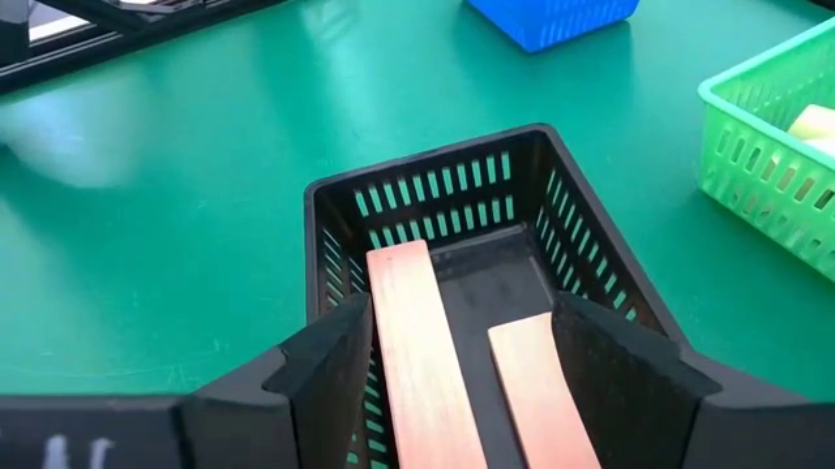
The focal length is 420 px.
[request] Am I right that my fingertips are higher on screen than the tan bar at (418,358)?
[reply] Yes
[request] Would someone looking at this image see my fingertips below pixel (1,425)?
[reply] No
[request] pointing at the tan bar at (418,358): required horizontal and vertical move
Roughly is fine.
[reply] Left 0 in / down 2 in
